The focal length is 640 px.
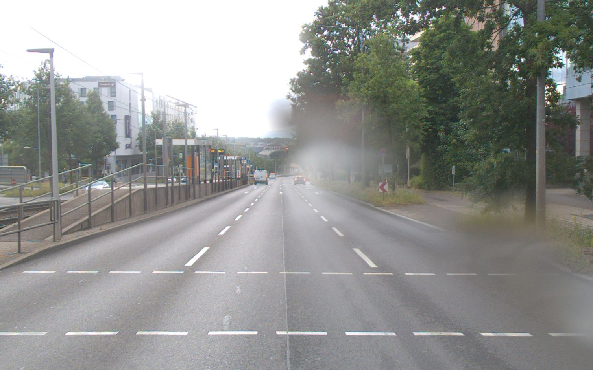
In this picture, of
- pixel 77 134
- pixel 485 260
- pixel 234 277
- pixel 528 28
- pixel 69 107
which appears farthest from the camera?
pixel 77 134

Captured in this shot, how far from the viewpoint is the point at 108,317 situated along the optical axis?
23.3ft

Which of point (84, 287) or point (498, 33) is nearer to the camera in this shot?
point (84, 287)

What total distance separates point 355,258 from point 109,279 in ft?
15.8

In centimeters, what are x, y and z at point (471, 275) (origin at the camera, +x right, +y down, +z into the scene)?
(286, 141, 1044)

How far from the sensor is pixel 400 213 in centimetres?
2772

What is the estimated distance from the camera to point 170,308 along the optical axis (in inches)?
293

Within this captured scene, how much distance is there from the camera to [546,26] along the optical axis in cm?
1294

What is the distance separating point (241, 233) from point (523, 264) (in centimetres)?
809

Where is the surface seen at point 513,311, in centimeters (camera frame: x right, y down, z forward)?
(259, 144, 758)

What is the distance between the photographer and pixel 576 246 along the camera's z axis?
12.4m

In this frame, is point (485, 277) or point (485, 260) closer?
point (485, 277)

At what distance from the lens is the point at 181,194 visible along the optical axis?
109 ft

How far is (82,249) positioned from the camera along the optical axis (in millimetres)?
13659

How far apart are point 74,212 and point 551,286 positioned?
13.7 meters

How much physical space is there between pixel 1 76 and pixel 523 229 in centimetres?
4750

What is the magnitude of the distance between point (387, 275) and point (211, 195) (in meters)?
35.4

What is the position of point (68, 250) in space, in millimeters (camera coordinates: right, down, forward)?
(-4830, 1315, 13456)

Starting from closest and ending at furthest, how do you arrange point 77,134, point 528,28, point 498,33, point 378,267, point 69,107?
point 378,267 → point 528,28 → point 498,33 → point 69,107 → point 77,134

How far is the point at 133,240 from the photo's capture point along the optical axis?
15.5m

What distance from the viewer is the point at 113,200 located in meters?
21.0

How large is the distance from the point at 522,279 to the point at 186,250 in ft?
22.3

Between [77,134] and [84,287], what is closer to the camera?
[84,287]
